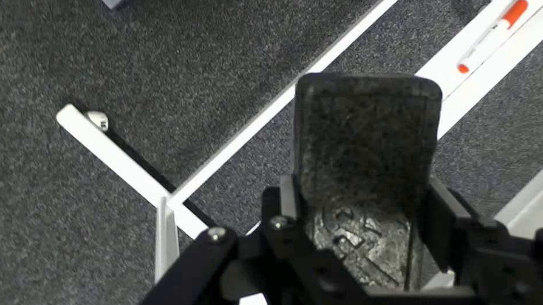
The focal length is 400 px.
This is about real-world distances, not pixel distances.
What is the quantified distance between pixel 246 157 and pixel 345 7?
1.958 feet

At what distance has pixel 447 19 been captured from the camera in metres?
1.418

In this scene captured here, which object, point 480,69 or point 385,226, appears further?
point 480,69

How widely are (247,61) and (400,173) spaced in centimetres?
115.9

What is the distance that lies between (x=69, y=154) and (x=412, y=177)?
1228 mm

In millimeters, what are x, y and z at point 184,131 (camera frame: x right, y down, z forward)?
(-275, -66, 1264)

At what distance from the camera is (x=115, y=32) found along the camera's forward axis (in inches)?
44.99

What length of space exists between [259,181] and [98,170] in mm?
512

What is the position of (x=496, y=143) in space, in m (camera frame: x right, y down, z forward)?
(0.928, -0.036, 1.617)

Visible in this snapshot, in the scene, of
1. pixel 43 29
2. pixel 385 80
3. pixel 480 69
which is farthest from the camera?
pixel 43 29

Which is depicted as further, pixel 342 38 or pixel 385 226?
pixel 342 38

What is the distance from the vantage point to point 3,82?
1100 mm

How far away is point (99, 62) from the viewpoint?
1152mm

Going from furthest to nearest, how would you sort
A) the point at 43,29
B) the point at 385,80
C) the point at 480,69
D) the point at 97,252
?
1. the point at 97,252
2. the point at 43,29
3. the point at 480,69
4. the point at 385,80

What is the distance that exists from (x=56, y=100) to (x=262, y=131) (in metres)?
0.617

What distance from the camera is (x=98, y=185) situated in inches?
48.57

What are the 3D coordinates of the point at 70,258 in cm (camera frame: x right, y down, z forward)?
(-63.4, 33.7, 126.5)

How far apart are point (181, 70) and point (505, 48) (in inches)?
35.17

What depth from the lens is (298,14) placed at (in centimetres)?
127.0

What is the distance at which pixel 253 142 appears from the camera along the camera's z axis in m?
1.332

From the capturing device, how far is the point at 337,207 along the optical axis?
0.152m

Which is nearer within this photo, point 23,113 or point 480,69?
point 480,69

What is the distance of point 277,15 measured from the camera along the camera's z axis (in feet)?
4.109
